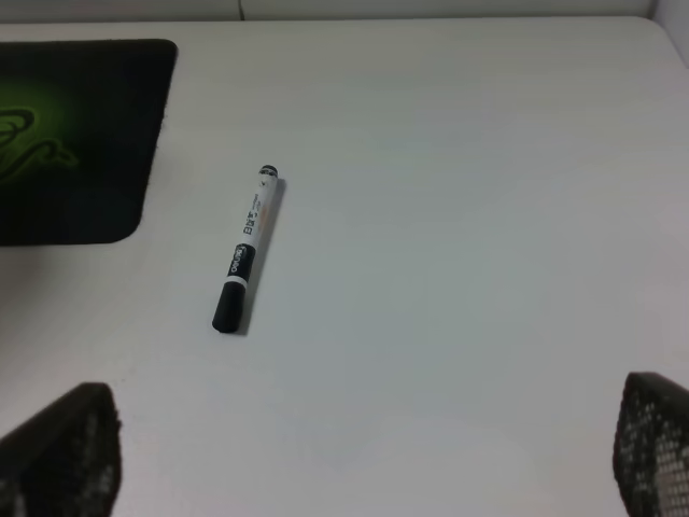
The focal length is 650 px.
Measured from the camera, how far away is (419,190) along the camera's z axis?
1.606 ft

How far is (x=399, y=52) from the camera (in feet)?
1.95

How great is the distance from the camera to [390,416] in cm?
38.0

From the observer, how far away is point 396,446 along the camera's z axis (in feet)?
1.21

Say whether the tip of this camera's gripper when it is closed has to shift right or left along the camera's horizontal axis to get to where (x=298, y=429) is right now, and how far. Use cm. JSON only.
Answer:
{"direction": "left", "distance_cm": 3.0}

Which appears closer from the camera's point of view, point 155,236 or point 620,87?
point 155,236

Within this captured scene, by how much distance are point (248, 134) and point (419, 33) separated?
0.20 meters

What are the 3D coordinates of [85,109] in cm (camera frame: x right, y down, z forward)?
(-21.3, -12.7, 54.4)

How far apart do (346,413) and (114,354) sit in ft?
0.49

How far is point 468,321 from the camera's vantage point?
0.42 metres

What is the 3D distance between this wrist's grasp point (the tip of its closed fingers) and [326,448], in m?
0.26

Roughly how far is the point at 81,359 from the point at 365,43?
1.232 ft

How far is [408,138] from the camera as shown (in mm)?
524

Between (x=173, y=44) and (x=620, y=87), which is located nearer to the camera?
(x=620, y=87)

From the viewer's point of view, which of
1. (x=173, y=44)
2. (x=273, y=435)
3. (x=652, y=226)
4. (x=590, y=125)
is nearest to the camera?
(x=273, y=435)

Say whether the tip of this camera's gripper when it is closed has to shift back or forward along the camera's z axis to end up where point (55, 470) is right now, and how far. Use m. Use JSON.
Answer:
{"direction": "back", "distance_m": 0.024}

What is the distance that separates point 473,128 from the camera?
53.0 centimetres

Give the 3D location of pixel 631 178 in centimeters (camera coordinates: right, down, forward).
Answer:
(21.8, -6.3, 49.3)

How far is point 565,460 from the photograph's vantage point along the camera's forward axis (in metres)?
0.36

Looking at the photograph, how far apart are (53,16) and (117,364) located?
39.4cm

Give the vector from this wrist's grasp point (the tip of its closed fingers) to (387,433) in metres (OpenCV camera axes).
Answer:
(0.021, 0.068, 0.254)

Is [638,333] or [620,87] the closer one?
[638,333]

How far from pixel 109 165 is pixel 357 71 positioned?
22.8 cm

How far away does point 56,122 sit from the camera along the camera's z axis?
53.5 centimetres

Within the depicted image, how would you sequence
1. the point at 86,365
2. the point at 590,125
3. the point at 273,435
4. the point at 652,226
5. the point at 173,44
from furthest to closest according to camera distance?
the point at 173,44
the point at 590,125
the point at 652,226
the point at 86,365
the point at 273,435

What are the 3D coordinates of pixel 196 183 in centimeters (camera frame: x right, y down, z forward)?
(-11.1, -6.0, 49.7)

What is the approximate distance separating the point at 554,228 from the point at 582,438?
0.511 feet
